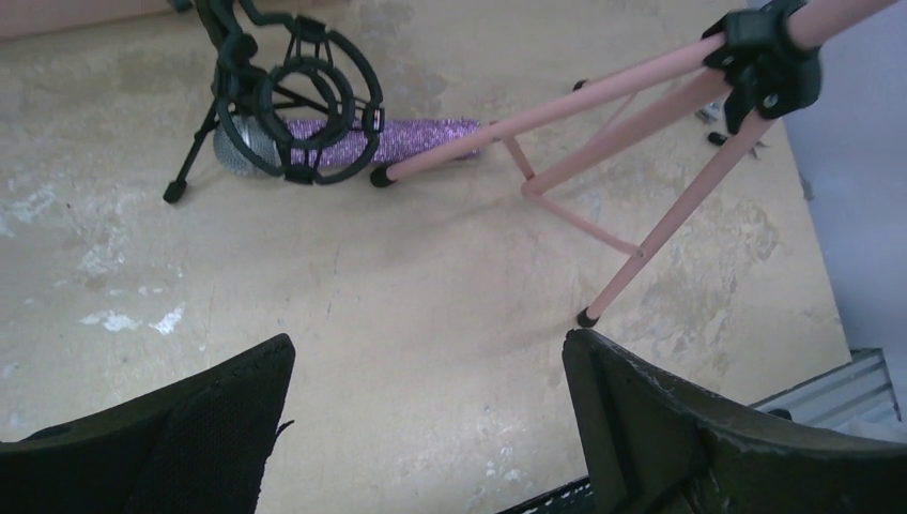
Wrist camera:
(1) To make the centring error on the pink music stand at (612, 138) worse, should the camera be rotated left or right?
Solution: left
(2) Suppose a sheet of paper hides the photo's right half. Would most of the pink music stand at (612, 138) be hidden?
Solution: yes
